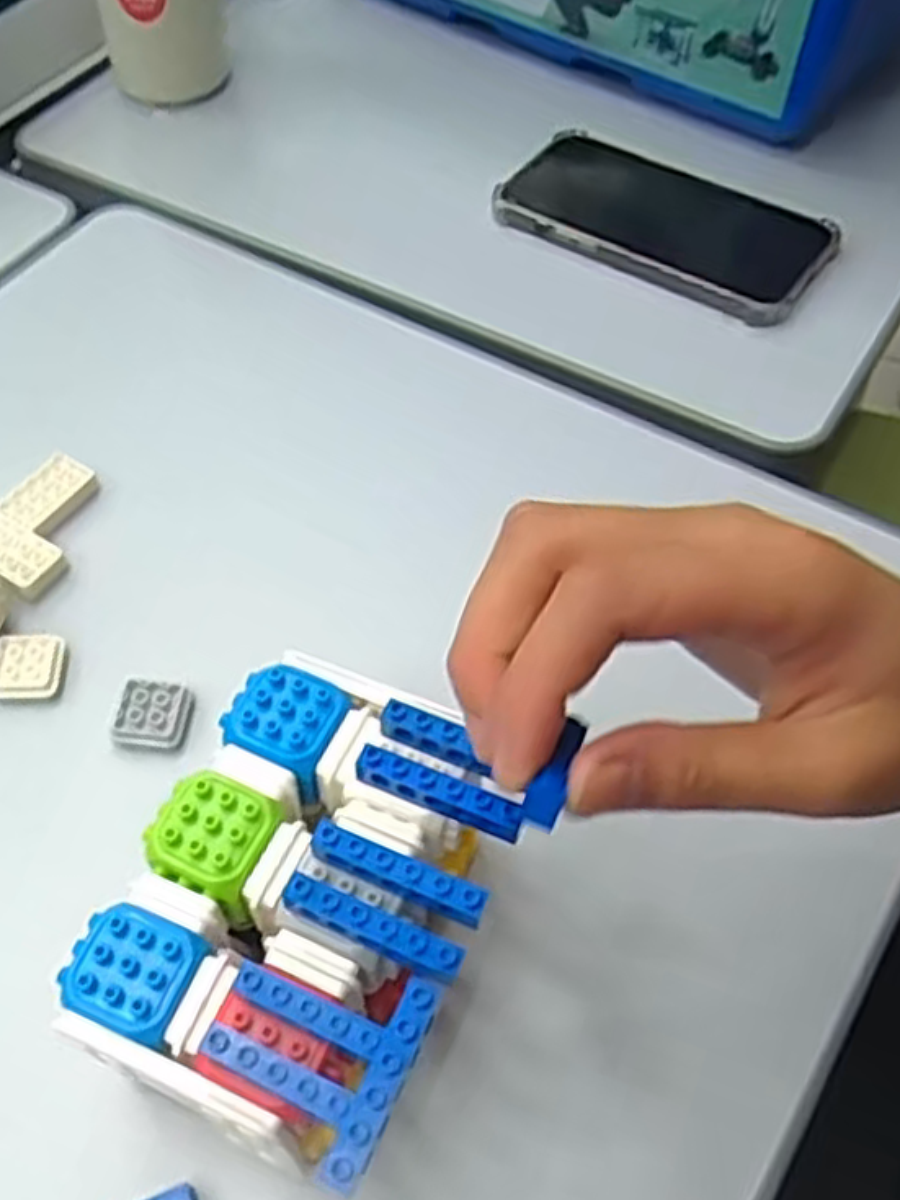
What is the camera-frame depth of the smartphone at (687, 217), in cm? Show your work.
Edges: (511, 174), (812, 281)
True size parallel to the image plane ≈ 16.3 cm
Apparent size = √((812 - 511)² + (281 - 174)²) = 319 px
Focal length ≈ 1040 px
Distance from the camera = focal length × true size / apparent size = 1040 × 16.3 / 319 = 53.1 cm
